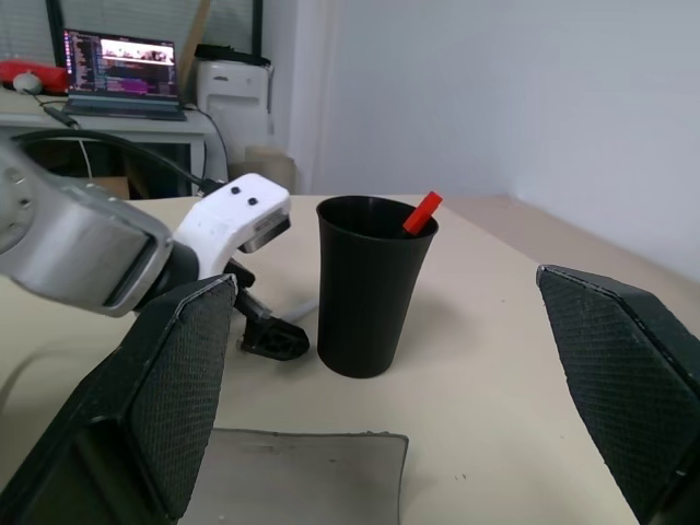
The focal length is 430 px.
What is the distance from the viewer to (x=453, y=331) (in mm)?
375

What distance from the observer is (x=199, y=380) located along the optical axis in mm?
79

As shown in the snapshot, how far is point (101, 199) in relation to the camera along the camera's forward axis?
0.212 m

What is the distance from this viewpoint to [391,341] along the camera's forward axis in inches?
11.92

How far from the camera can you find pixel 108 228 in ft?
0.664

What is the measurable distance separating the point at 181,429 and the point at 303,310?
0.302 m

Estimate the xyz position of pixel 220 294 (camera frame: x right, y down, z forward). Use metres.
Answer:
(-0.026, 0.007, 0.091)

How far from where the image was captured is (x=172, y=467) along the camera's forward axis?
6.8cm

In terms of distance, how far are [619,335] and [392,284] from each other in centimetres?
20.2

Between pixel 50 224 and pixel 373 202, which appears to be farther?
pixel 373 202

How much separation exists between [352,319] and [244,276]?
0.094 meters

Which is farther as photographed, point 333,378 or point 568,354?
point 333,378

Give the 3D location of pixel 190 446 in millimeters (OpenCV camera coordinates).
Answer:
(-26, 32, 74)

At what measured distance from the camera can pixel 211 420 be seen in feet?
0.279

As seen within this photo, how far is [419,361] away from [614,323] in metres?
0.270

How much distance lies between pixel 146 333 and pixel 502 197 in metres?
0.822

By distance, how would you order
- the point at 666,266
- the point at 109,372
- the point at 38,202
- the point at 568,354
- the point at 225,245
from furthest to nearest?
the point at 666,266 → the point at 225,245 → the point at 38,202 → the point at 568,354 → the point at 109,372

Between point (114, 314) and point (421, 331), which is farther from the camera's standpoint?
point (421, 331)

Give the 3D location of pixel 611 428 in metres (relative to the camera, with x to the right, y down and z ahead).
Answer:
(0.047, 0.029, 0.074)

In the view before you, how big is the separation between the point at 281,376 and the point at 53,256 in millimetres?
163

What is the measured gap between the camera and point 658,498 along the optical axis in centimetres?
6.4

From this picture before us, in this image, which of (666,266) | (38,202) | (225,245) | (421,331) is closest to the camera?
(38,202)

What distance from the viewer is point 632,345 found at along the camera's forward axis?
2.72 inches
